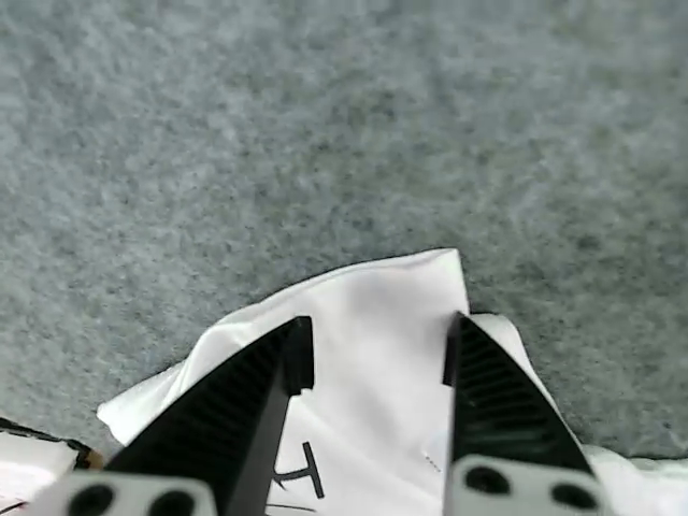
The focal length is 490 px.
What depth does the camera see the spot at pixel x=592, y=175 at?
a: 1.0 inches b: 4.3 inches c: 0.5 inches d: 2.1 inches
b: 4.3 inches
distance camera the spot at pixel x=589, y=189
a: 1.0 inches b: 2.1 inches c: 4.4 inches d: 0.5 inches
c: 4.4 inches
Estimate the distance from the camera to the spot at pixel x=194, y=142.
a: 2.4 inches b: 18.1 inches c: 9.2 inches d: 4.7 inches
d: 4.7 inches
Straight-line distance, the spot at pixel x=248, y=111 to the spot at pixel x=592, y=175?
a: 2.0 inches b: 3.1 inches
b: 3.1 inches
